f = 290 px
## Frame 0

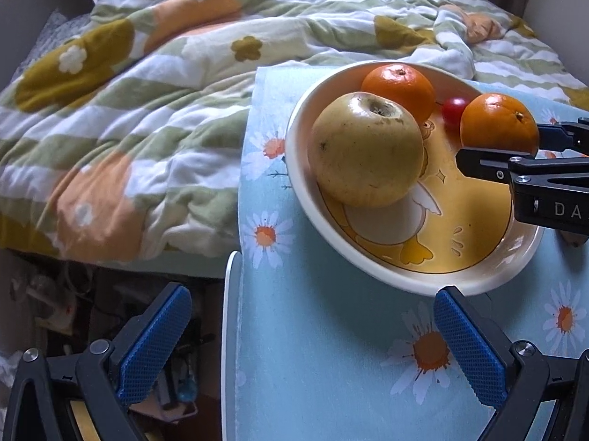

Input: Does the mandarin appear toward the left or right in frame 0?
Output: right
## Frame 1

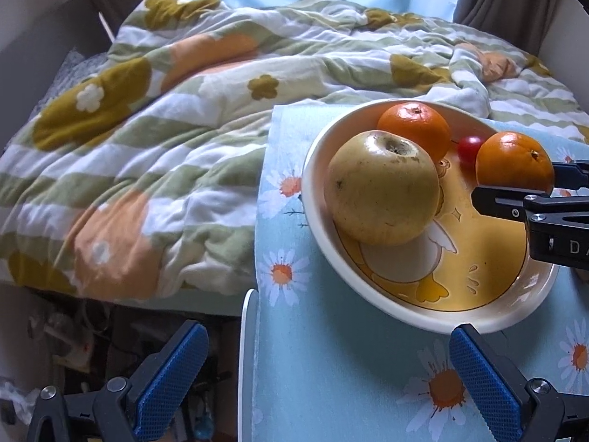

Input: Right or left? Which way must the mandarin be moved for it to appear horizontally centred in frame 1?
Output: left
